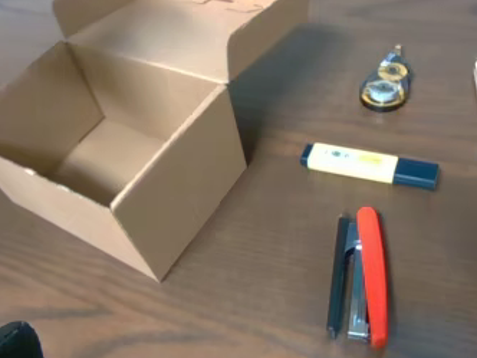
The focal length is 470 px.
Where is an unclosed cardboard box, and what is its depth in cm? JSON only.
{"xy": [99, 138], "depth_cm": 49.5}
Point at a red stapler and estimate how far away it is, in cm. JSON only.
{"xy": [358, 242], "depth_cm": 34.6}
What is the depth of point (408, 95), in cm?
46.2
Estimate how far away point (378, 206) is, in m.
0.385
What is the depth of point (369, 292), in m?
0.318
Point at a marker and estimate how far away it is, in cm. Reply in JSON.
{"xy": [387, 168], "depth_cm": 38.9}
